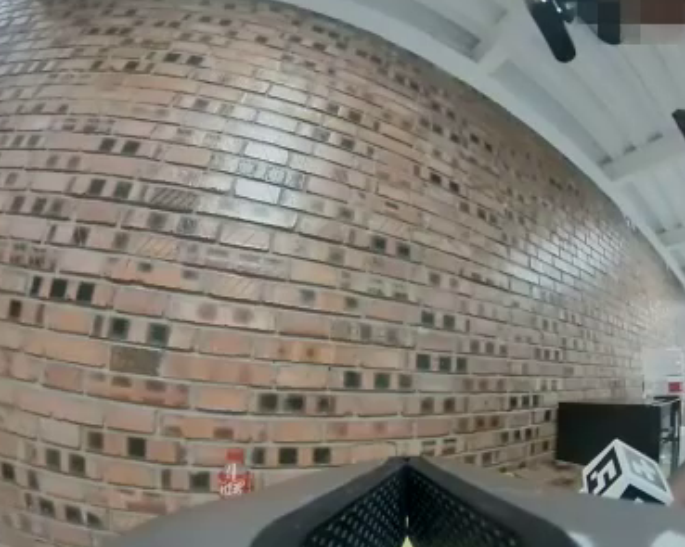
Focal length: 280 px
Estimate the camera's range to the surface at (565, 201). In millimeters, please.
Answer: 1184 mm.
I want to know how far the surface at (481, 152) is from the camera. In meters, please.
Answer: 1.022 m.
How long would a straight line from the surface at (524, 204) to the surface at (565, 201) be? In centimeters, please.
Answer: 43.3 cm.
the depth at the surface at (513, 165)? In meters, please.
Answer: 1.081 m.
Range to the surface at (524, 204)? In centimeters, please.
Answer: 102.7 cm.
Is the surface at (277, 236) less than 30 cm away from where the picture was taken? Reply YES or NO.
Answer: NO.
